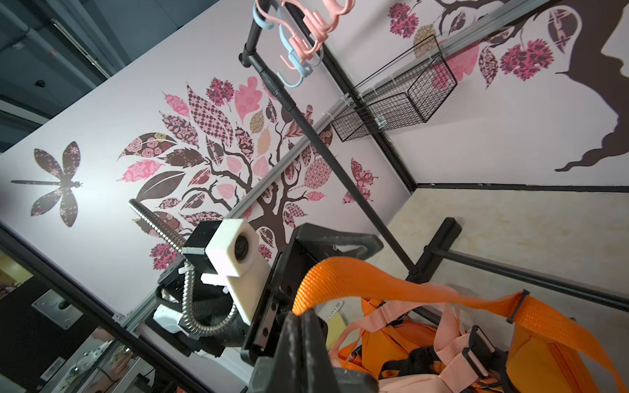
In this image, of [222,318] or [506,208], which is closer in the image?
[222,318]

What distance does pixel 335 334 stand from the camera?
0.72 m

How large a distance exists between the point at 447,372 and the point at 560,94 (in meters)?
0.57

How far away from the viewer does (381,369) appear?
1.723ft

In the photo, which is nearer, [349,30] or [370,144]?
[349,30]

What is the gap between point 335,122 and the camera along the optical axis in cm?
89.6

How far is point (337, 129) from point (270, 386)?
2.921 ft

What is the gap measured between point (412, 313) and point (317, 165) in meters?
0.53

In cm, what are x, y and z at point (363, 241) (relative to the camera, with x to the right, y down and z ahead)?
(4.4, 3.8, 22.3)

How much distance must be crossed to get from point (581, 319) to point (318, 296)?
0.56 metres

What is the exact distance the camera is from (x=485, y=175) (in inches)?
30.59

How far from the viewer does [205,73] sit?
726mm

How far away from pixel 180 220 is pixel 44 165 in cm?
34.8

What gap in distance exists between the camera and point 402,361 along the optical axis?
505 millimetres

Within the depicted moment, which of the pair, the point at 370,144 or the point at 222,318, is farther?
the point at 370,144

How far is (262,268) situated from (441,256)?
0.59 metres

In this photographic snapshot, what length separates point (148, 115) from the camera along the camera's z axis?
2.189 ft

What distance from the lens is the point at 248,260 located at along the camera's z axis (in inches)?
7.35

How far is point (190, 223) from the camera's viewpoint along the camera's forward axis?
725 mm

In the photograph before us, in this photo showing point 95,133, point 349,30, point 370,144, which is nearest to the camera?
point 95,133

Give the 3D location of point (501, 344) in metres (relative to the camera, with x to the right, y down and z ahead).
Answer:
(0.346, 0.255, 0.468)

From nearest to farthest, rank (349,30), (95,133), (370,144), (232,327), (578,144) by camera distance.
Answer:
(232,327) → (578,144) → (95,133) → (349,30) → (370,144)

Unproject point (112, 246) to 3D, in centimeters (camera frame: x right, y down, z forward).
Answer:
(-57.1, 13.2, 64.6)
